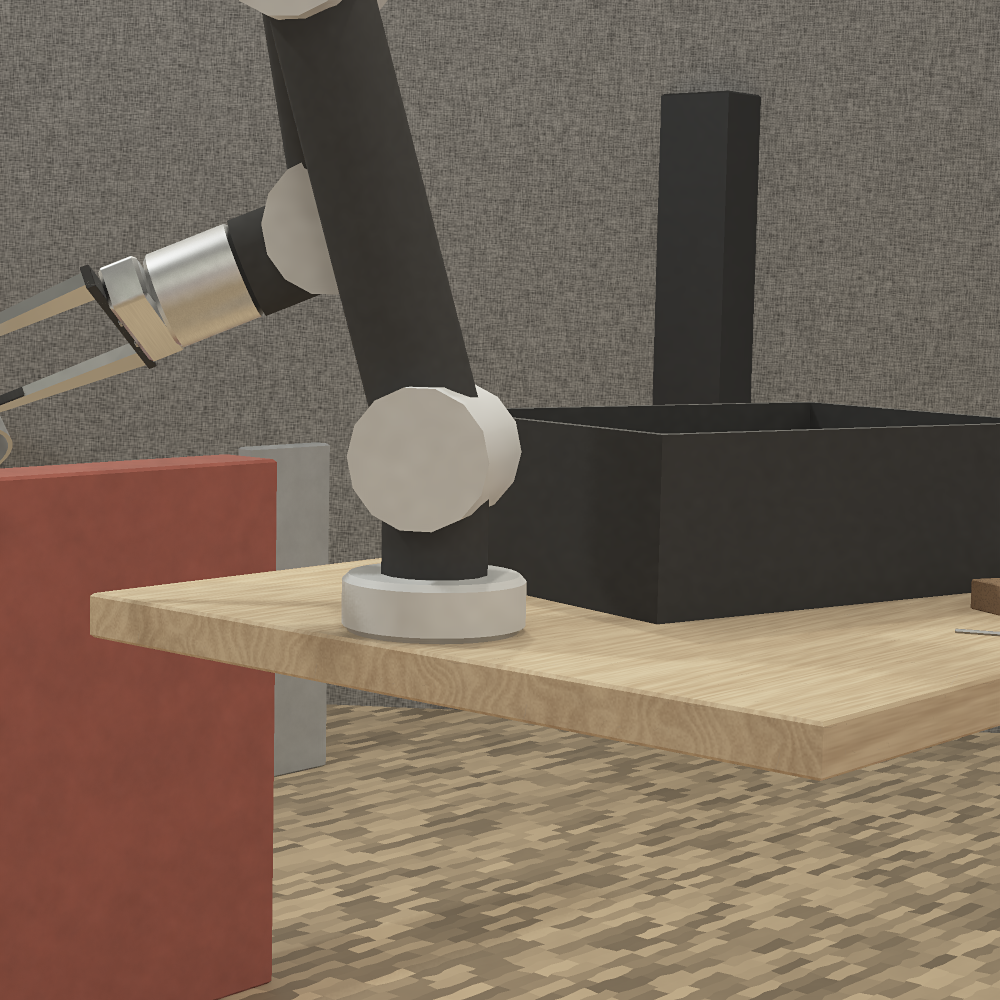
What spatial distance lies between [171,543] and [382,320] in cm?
144.2

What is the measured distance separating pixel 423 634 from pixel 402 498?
81mm

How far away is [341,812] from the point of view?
3.744 m

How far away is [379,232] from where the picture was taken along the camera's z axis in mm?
1232

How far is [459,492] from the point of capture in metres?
1.222

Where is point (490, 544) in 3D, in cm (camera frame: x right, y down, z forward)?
(-0.7, 3.1, 146.2)

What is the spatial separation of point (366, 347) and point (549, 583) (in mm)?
247

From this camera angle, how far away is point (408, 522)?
123.0 centimetres

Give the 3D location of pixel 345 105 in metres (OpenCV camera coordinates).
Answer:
(-0.091, -0.232, 1.229)

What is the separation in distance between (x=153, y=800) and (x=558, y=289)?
7.091ft

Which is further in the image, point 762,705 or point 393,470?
point 393,470

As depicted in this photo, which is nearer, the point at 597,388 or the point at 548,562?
the point at 548,562

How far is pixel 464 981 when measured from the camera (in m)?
2.851

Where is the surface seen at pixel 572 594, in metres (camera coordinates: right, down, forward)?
(0.048, 0.063, 1.388)

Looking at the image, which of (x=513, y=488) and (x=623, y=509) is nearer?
(x=623, y=509)

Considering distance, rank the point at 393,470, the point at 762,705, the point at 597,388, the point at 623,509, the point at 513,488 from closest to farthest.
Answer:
the point at 762,705, the point at 393,470, the point at 623,509, the point at 513,488, the point at 597,388

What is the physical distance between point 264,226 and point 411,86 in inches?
130.88

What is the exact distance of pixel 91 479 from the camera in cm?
252.3

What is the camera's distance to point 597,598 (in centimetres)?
136.7

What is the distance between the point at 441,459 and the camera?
122.2 cm

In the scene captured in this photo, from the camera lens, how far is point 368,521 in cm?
464.6

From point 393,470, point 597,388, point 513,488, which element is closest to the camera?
point 393,470

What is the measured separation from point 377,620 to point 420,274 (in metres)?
0.206
